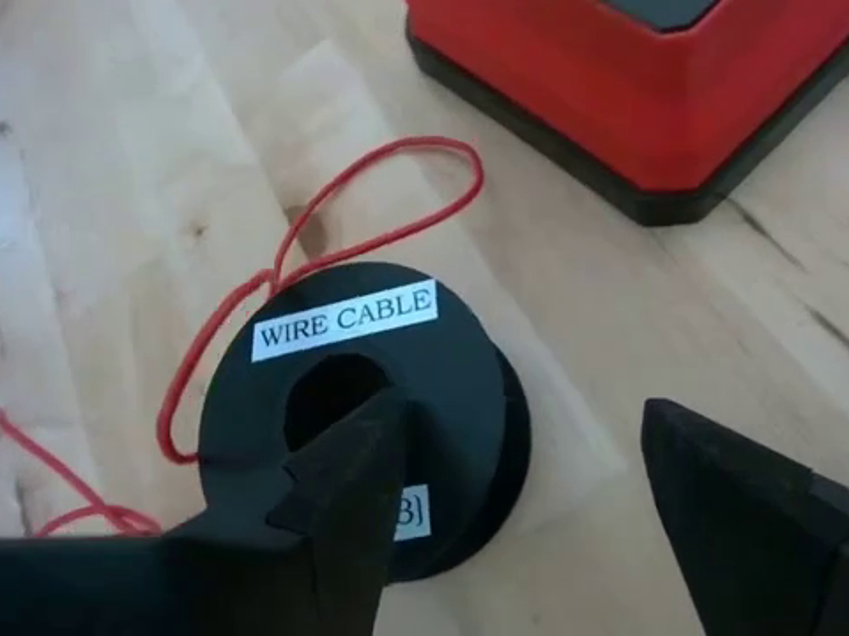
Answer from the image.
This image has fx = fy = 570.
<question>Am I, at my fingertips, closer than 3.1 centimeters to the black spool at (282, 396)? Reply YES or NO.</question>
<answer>NO</answer>
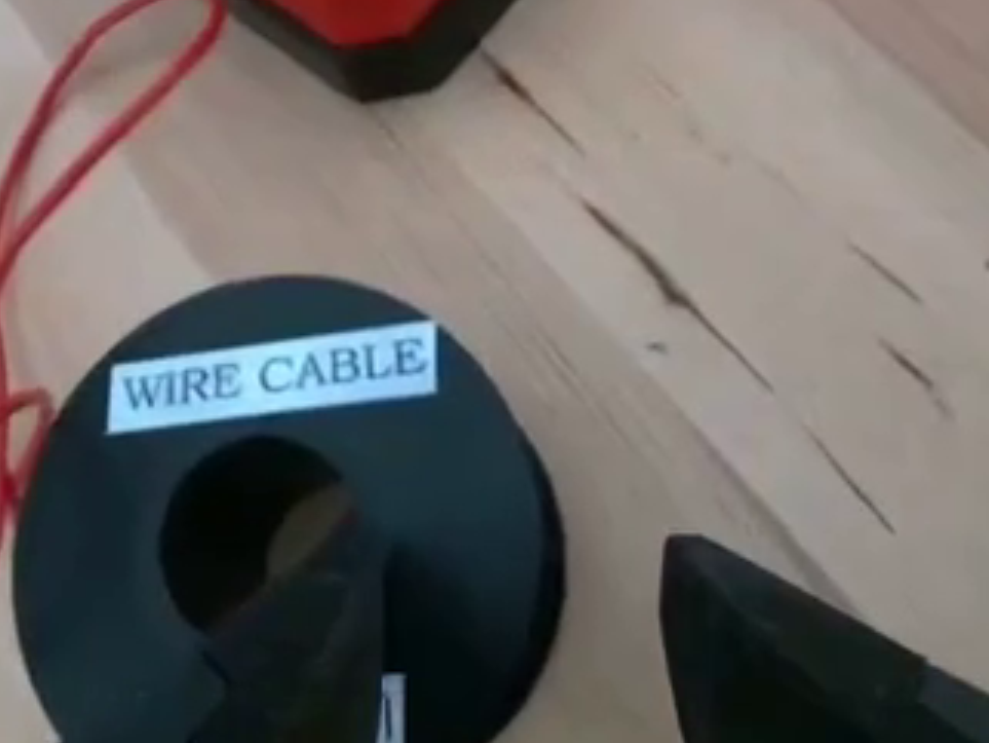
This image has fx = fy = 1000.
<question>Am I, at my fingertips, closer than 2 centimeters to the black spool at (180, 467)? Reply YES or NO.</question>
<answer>NO</answer>
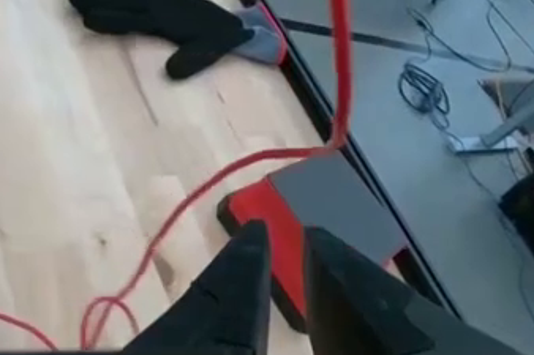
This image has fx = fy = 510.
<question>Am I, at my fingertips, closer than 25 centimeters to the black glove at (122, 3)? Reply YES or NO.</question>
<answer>NO</answer>
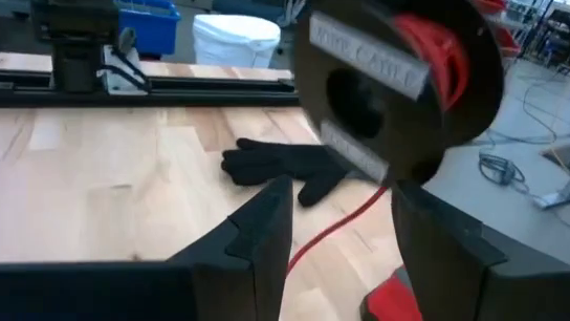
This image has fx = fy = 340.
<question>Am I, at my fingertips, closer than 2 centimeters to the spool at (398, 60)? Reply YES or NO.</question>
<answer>NO</answer>
